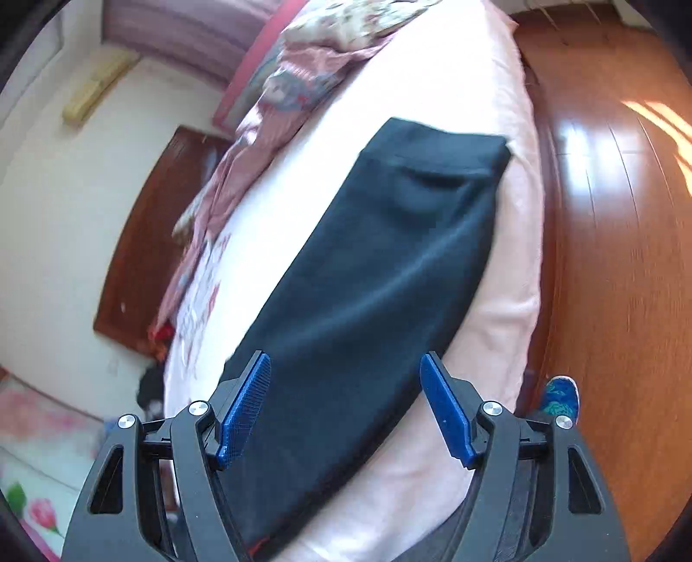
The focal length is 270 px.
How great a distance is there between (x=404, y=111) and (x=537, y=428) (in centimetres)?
30.2

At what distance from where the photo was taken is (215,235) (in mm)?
1065

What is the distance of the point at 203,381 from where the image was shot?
0.481 meters

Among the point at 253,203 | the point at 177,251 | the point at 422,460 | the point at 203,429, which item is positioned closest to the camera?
the point at 203,429

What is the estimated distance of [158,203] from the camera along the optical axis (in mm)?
1633

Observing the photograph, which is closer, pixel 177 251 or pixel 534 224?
pixel 534 224

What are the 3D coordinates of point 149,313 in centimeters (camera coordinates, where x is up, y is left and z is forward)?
(-16.0, 146.9, 161.3)

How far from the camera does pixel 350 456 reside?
150 millimetres

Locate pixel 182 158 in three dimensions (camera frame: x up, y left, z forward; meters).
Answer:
(1.099, 1.340, 1.708)

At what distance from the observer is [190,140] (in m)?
1.726

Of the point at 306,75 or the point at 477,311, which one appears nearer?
the point at 477,311

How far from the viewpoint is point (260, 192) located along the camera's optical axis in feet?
2.109

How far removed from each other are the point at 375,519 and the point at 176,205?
7.335 feet

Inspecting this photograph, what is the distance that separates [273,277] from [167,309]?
4.214 ft

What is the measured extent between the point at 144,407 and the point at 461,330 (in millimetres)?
2143

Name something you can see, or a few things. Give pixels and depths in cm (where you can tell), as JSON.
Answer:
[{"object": "pants", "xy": [389, 281]}, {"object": "blue patterned shoe", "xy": [560, 396], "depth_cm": 33.3}]

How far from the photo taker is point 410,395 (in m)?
0.147

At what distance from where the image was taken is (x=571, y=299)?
0.454 meters
